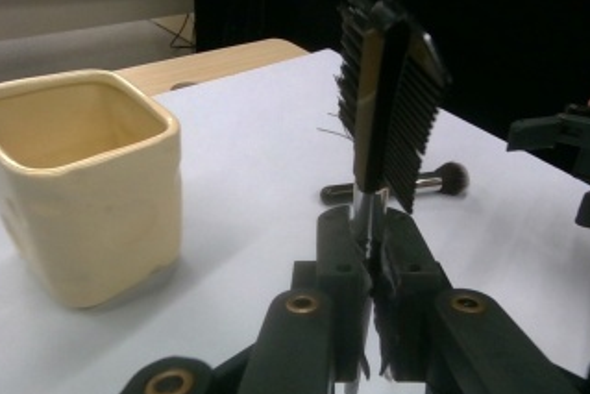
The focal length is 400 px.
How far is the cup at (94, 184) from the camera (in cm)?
22.7
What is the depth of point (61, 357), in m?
0.22
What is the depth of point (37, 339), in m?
0.22
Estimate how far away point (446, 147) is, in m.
0.49
